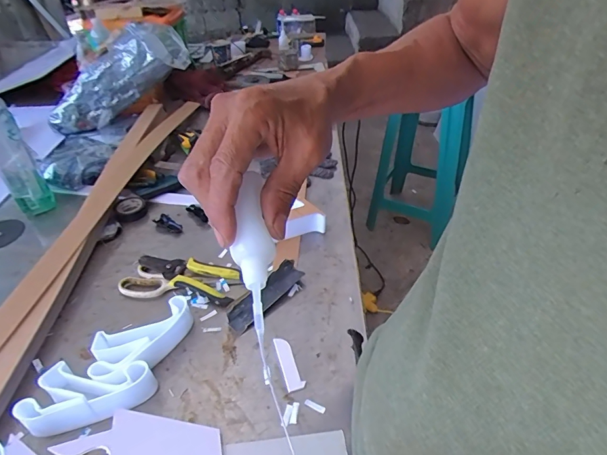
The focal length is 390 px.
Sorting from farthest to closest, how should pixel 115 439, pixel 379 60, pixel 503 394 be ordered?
pixel 115 439, pixel 379 60, pixel 503 394

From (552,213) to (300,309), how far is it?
42.1cm

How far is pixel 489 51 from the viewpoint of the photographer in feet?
1.230

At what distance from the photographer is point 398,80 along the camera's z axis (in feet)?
1.166

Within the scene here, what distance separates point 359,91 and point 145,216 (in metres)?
0.550

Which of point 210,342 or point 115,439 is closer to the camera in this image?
point 115,439

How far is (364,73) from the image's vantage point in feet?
1.076

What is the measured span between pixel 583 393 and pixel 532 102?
141mm

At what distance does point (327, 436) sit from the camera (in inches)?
16.72

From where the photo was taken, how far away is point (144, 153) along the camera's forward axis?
86.5cm

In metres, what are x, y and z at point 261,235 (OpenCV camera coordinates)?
(-0.027, 0.005, 0.254)

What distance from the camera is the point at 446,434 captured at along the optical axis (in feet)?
0.713

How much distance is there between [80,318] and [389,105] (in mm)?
513

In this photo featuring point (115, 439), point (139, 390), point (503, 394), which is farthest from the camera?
point (139, 390)

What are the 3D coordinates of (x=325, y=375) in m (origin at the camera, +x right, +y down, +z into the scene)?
(0.027, 0.183, 0.485)

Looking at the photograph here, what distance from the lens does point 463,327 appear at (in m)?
0.222

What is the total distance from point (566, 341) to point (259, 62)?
143.2cm

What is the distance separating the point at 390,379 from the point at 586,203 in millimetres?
158

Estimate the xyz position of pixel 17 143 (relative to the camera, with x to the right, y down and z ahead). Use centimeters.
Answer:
(-50.6, -14.9, 69.3)

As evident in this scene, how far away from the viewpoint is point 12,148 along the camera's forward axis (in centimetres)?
68.8

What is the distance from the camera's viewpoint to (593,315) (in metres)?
0.171

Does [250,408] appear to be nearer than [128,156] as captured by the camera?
Yes

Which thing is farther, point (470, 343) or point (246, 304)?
point (246, 304)
